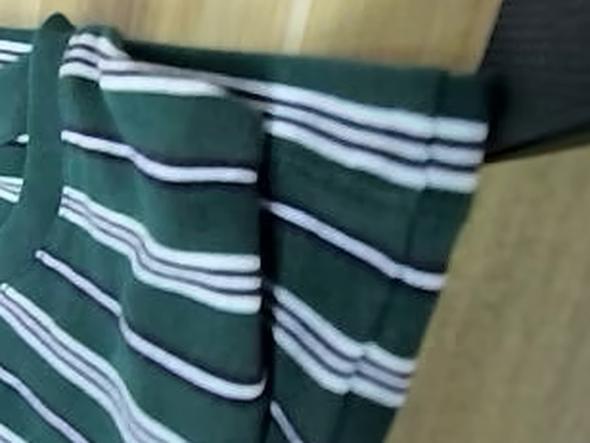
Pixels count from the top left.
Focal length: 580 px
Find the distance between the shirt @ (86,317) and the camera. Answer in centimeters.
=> Roughly 15.1 centimeters
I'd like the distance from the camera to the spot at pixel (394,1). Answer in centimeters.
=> Roughly 11.4 centimeters
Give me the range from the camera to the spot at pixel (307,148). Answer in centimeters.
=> Roughly 11.3 centimeters
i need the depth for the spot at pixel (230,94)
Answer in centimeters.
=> Roughly 12.0 centimeters
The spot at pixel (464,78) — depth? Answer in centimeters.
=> Roughly 9.7 centimeters
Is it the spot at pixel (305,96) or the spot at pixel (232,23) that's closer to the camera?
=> The spot at pixel (305,96)
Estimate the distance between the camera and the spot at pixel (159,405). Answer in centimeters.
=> Roughly 12.6 centimeters
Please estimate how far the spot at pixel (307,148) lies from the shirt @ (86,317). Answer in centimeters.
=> Roughly 8.0 centimeters
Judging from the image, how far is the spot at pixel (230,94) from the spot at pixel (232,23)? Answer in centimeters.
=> Roughly 2.4 centimeters
